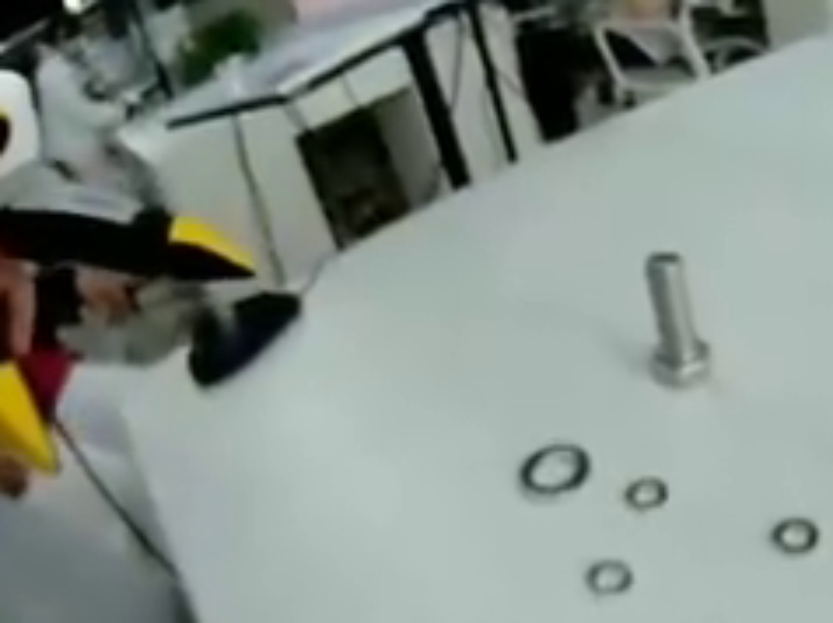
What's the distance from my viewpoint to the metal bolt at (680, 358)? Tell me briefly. 36.9 cm.
